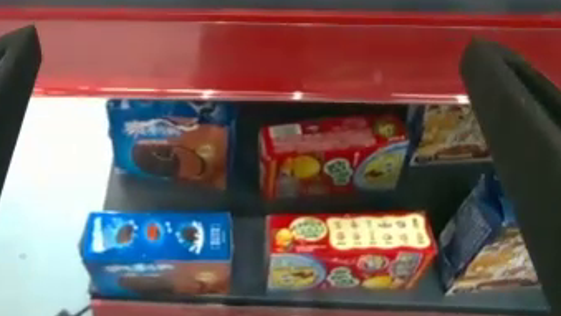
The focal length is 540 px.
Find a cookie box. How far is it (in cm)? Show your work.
Location: (158, 255)
Edges: (81, 254), (230, 254)
Size in pixels = 230 - 81 = 149 px
True size ≈ 13.4 cm
Depth = focal length · true size / size in pixels = 540 · 13.4 / 149 = 48.6 cm
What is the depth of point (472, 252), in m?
0.467
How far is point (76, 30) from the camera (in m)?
0.237
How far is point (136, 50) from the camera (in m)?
0.240
